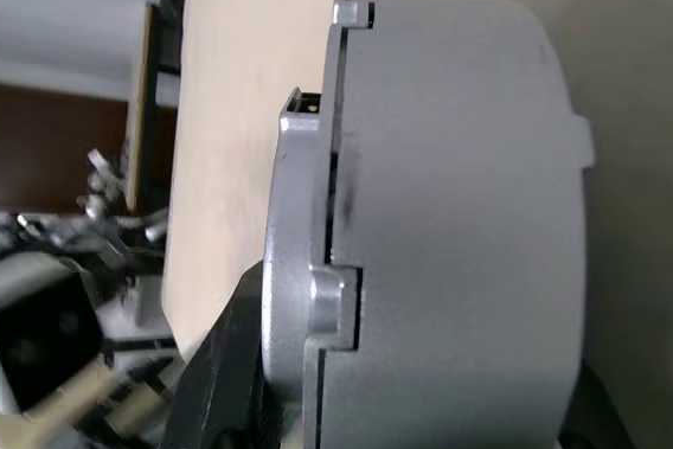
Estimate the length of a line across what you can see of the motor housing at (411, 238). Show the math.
Physical size ≈ 3.9 cm
Opposite edges: (267, 230), (584, 248)
Size in the image = √((584 - 267)² + (248 - 230)²) = 318 px
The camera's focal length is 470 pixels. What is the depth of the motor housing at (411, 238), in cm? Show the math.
Depth = focal length × physical size / size in the image = 470 × 3.9 / 318 = 5.8 cm
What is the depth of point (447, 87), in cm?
6.0
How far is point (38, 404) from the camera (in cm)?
15.2
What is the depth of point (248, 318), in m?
0.073
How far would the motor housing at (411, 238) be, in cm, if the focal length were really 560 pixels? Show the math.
Depth = focal length × physical size / size in the image = 560 × 3.9 / 318 = 6.9 cm
